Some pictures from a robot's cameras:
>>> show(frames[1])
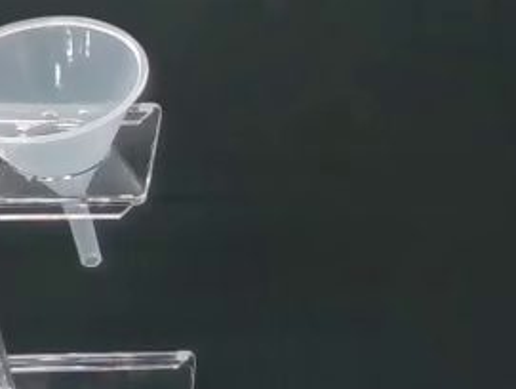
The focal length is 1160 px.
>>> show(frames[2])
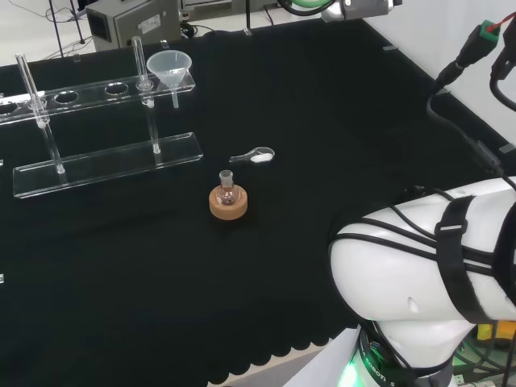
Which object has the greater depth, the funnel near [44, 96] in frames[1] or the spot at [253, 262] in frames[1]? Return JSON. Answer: {"result": "spot at [253, 262] in frames[1]"}
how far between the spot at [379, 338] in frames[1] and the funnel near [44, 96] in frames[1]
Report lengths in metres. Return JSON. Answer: {"result_m": 0.262}
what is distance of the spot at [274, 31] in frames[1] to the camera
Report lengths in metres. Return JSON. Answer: {"result_m": 0.985}
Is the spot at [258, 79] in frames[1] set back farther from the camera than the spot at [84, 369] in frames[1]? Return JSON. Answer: {"result": true}
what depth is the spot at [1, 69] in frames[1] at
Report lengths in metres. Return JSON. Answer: {"result_m": 0.533}
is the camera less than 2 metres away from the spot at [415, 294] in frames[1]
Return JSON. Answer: {"result": true}
